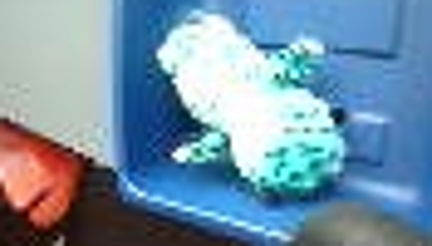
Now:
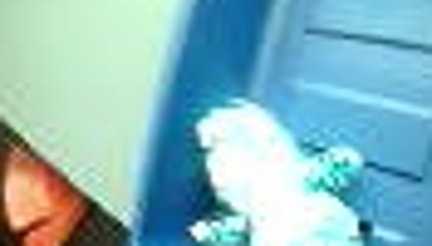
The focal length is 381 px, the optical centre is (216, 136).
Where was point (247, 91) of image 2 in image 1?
[202, 4]
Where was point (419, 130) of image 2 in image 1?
[382, 6]
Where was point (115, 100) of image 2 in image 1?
[78, 50]
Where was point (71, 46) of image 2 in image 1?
[23, 9]
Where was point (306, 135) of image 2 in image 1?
[267, 35]
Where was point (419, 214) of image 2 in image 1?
[395, 89]
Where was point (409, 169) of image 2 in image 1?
[378, 47]
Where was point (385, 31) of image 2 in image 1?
out of view
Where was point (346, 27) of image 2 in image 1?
out of view
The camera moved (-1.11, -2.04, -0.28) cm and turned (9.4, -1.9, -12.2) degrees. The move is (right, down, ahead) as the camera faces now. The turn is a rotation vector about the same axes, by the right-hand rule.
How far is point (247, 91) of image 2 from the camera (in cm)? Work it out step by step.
Same point in image 1: (202, 4)
Lens distortion: too large to triangulate
Estimated depth ≈ 35.4 cm
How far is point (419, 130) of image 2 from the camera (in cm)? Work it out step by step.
Same point in image 1: (382, 6)
Lens distortion: too large to triangulate
Estimated depth ≈ 27.9 cm
